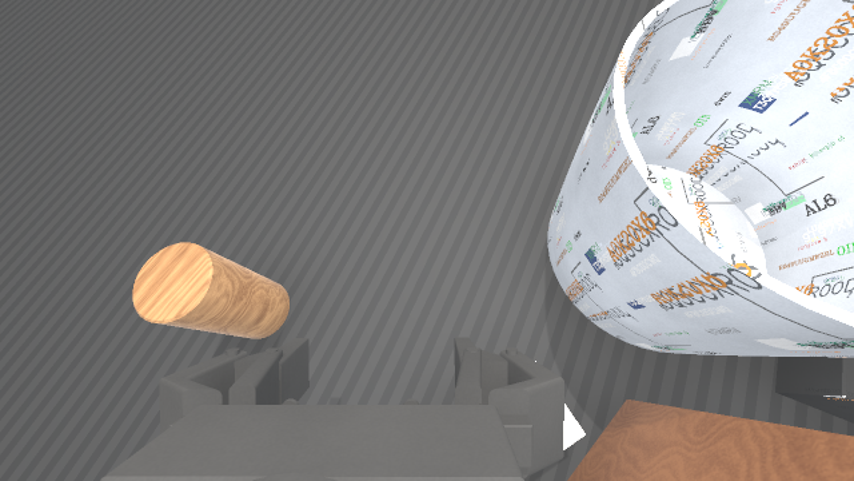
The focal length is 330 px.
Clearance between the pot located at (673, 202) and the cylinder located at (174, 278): 17cm
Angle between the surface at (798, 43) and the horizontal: 88 degrees
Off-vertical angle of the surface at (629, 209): 1 degree
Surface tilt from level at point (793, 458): 90 degrees
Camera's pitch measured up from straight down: 23 degrees
